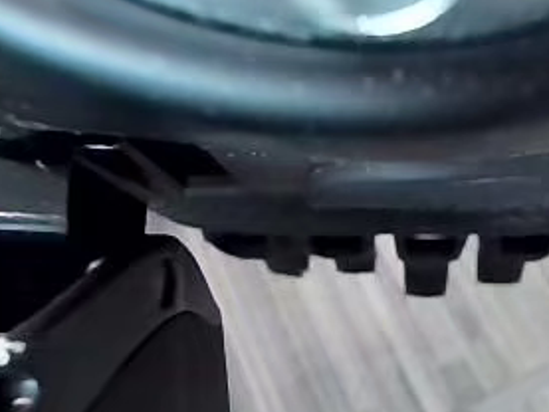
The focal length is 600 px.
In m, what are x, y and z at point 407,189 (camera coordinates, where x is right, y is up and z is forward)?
(0.016, 0.002, 0.071)

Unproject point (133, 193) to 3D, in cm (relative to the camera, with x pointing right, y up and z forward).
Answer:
(-1.6, 0.1, 7.2)

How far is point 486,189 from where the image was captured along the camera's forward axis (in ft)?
0.224

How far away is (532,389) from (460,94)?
534 millimetres

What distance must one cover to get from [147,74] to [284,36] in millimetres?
12

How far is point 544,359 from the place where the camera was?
1.685 ft

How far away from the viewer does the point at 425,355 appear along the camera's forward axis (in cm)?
54.2

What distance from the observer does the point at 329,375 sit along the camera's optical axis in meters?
0.559

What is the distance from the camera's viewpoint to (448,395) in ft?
1.721

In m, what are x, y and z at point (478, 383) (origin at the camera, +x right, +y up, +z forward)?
(0.188, -0.162, 0.521)

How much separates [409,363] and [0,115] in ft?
1.745

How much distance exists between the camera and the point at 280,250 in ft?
0.301

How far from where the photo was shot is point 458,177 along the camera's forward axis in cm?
6.6

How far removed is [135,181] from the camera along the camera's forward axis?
7.0cm

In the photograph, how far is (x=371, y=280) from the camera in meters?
0.579

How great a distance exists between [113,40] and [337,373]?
539 millimetres

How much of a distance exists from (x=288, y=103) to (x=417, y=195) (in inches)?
0.99

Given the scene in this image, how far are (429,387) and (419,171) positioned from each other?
514mm
